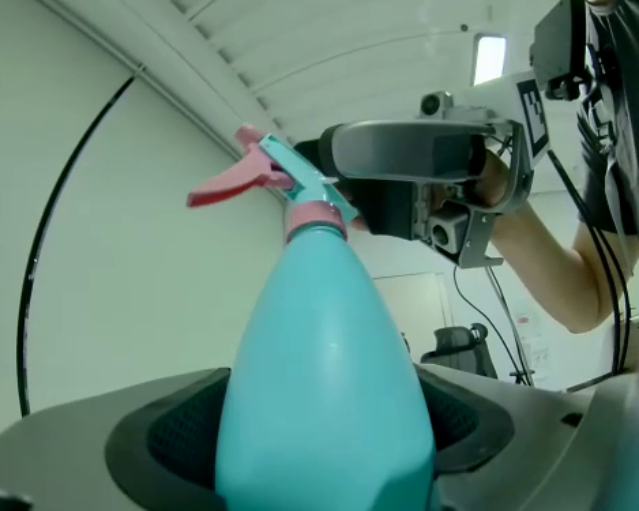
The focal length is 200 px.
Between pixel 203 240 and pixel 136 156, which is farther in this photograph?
pixel 203 240

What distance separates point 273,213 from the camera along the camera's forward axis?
2103 mm

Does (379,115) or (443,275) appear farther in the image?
(443,275)

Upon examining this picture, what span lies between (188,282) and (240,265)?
0.490m

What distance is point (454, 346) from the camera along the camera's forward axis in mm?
1210

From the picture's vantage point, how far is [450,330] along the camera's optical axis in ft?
4.164

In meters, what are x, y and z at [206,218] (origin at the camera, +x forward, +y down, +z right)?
(1.288, -0.256, -0.764)

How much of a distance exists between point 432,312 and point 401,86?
2.163 m

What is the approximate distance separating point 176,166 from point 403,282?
239.1 cm

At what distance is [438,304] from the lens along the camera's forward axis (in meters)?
2.025

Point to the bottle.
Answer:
(324, 421)

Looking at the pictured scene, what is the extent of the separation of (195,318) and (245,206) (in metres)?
1.018

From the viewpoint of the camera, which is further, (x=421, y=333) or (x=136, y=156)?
(x=421, y=333)

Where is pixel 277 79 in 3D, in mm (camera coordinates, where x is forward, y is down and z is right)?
(1339, -1391, -322)

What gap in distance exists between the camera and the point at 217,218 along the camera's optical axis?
1382mm

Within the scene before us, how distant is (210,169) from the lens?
136.2cm

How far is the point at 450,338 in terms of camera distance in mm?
1225

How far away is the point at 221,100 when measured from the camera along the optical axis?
1200 mm
